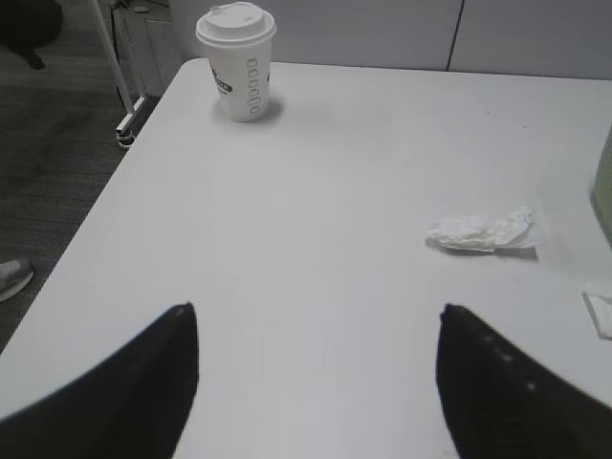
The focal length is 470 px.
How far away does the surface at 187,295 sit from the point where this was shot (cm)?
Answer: 41.6 cm
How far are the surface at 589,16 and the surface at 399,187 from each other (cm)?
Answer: 36.9 cm
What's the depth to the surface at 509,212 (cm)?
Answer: 48.8 cm
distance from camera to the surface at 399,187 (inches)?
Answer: 20.3 in
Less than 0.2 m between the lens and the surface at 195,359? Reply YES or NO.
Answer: YES
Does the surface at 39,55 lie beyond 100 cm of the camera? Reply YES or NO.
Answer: YES
